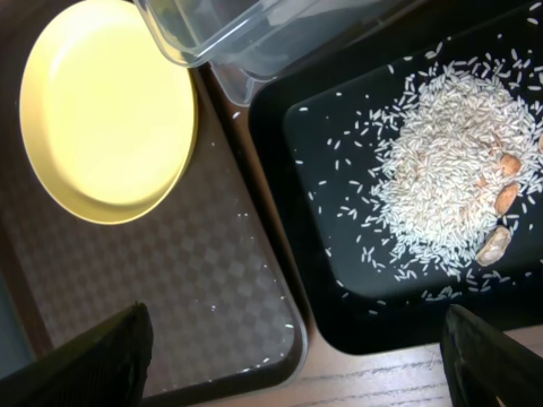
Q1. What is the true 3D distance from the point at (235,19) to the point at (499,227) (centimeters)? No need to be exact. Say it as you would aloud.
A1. Twenty centimetres.

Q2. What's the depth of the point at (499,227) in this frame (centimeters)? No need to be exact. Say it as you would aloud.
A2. Twenty-three centimetres.

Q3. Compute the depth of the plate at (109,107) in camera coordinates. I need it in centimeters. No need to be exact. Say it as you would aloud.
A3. Thirty-three centimetres.

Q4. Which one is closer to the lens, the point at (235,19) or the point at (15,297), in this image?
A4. The point at (235,19).

